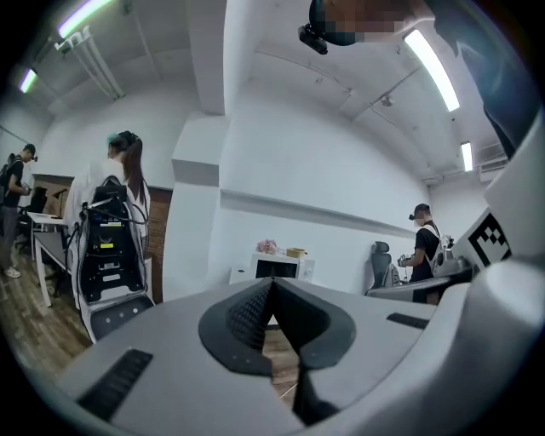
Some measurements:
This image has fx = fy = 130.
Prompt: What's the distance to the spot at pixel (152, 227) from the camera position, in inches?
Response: I'd estimate 40.9 inches.

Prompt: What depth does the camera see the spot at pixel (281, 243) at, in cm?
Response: Somewhere near 133.9 centimetres.

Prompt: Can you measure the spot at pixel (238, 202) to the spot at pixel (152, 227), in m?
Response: That's roughly 0.964 metres.

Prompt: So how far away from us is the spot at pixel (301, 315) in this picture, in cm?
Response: Somewhere near 7.1 centimetres.

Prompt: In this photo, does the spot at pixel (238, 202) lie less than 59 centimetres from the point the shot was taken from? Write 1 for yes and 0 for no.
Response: 0

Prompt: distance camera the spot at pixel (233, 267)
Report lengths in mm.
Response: Depth: 1184 millimetres.

